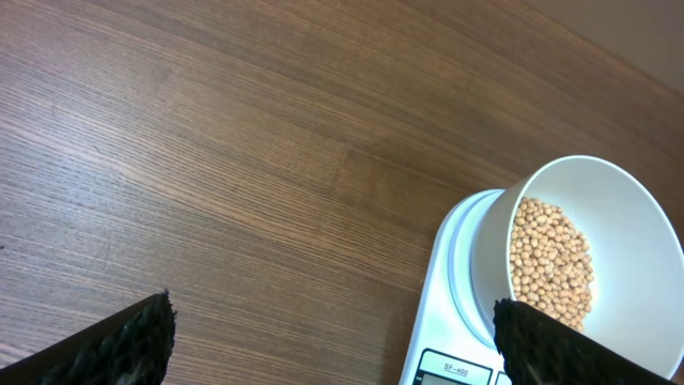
distance from camera to pixel (x=89, y=104)? Report lengths in millimeters. Digits only. 263
What is the distance between the camera and pixel (x=420, y=357)? Report lengths in millimeters. Digits only. 272
Find the depth of pixel (x=314, y=178). Report lengths in millimeters. Digits only. 303
